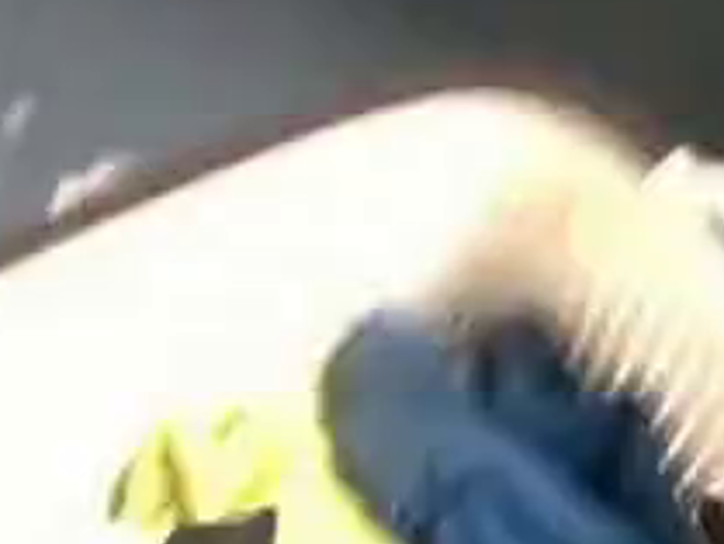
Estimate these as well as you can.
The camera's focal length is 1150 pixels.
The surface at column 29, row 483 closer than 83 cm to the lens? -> yes
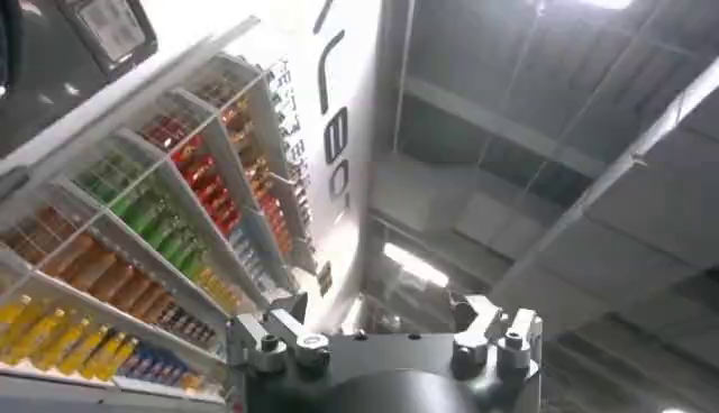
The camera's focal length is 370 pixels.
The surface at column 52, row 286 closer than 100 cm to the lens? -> no
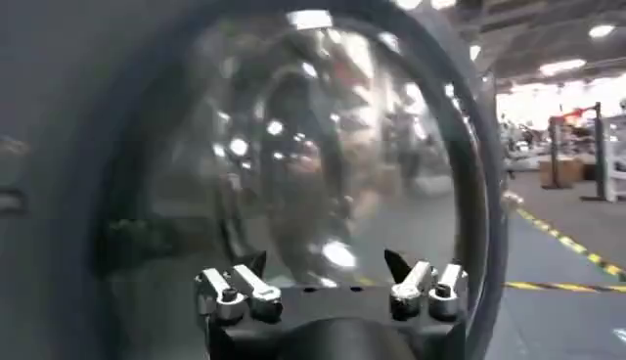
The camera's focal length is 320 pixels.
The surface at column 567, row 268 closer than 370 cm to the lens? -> yes
